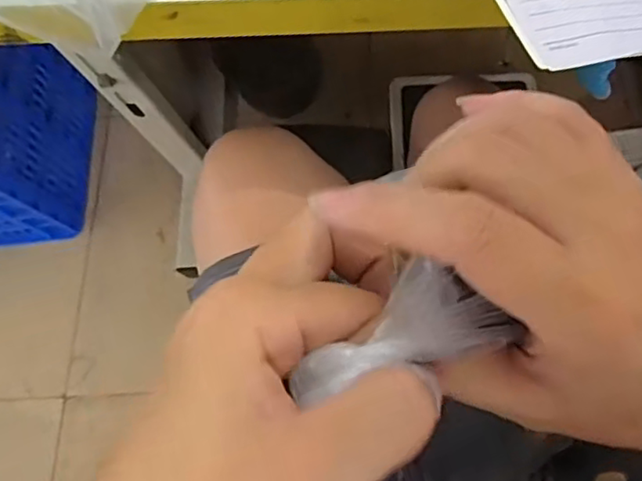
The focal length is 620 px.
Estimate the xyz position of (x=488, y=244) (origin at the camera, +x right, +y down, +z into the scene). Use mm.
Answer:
(39, 0, 138)

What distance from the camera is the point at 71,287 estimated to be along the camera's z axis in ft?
3.879

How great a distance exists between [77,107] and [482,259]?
3.721 ft

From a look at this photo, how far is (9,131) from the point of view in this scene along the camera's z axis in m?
0.969

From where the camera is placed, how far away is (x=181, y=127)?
2.713 ft

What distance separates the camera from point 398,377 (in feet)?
0.491

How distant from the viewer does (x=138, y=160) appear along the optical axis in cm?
121.0

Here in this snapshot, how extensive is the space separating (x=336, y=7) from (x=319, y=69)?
76.5cm

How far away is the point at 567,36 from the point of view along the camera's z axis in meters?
0.270

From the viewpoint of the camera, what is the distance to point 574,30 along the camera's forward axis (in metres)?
0.274

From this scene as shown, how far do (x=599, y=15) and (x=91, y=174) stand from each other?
104.1cm

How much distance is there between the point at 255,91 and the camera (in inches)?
44.53

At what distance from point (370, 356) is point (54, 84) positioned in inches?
42.51

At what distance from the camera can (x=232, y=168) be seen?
485 millimetres

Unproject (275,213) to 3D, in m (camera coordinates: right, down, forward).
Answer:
(-0.028, -0.021, 0.437)

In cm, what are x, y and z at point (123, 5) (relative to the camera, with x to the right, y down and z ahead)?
(-10.8, -13.4, 35.3)
